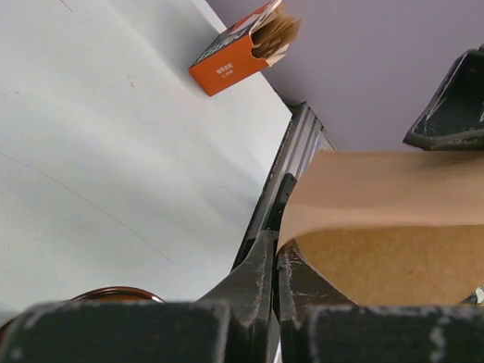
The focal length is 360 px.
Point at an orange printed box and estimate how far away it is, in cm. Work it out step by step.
Pixel: (255, 43)
Edge pixels: (197, 81), (295, 17)
Size in the image = √((295 − 197)² + (81 − 17)²) = 117 px
True size ≈ 17.9 cm
Depth = focal length × true size / size in the image = 360 × 17.9 / 117 = 55.1 cm
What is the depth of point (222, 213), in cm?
56.6
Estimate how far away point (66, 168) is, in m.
0.394
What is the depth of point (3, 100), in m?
0.360
